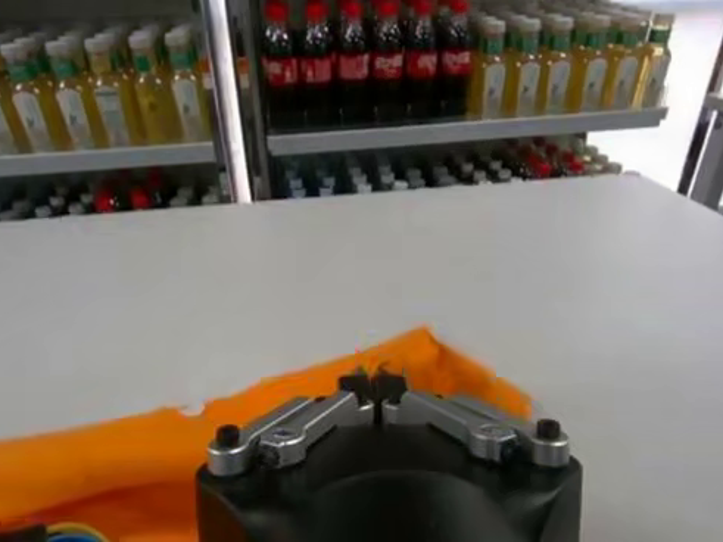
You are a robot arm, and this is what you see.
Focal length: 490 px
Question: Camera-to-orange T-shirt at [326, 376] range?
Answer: Looks like 0.287 m.

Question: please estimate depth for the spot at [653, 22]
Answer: Estimated at 1.021 m.

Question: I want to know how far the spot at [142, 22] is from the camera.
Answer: Around 1.091 m.

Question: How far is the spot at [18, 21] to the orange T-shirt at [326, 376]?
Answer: Close to 1.292 m.

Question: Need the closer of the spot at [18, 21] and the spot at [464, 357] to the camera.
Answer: The spot at [464, 357] is closer.

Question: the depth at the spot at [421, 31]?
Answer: 0.956 m from the camera.

